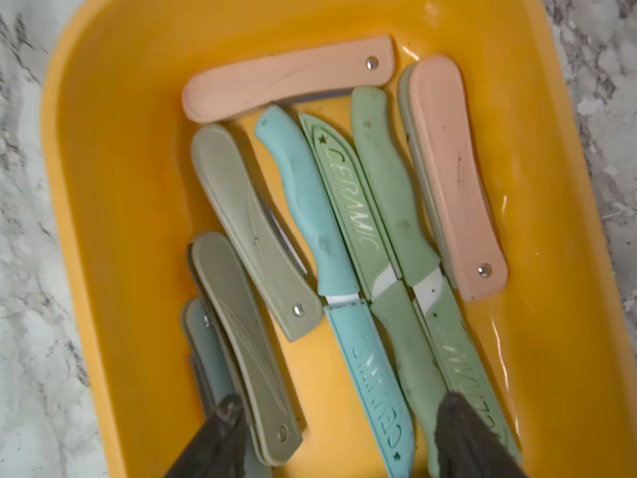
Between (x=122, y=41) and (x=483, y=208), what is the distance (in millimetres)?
149

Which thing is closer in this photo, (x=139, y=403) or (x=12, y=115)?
(x=139, y=403)

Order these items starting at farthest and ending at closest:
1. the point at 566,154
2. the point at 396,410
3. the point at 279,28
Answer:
the point at 396,410
the point at 279,28
the point at 566,154

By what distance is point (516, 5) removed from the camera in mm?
112

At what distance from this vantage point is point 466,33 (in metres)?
0.135

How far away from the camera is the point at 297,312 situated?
17.4cm

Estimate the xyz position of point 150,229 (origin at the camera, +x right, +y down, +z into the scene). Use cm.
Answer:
(-6.8, -0.4, 15.7)

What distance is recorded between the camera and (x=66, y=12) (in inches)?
6.85

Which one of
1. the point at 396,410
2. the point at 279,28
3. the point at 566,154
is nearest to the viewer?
the point at 566,154

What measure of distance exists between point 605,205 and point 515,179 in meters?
0.072

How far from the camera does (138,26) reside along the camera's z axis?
0.131 metres

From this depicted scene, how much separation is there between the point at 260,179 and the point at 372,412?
0.366 feet

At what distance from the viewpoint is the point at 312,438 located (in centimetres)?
18.4

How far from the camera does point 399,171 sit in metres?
0.163

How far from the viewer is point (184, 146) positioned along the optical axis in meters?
0.174

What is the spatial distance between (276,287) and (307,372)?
42 mm

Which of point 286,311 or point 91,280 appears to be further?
point 286,311

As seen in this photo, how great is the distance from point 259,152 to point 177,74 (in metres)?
0.046

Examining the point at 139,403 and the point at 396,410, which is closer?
the point at 139,403

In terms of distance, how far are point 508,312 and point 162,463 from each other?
14.7 centimetres

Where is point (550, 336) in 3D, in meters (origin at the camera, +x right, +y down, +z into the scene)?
(0.090, 0.035, 0.147)

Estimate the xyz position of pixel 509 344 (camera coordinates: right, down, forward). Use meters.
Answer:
(0.086, 0.044, 0.171)

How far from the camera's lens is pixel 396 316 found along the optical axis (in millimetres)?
168
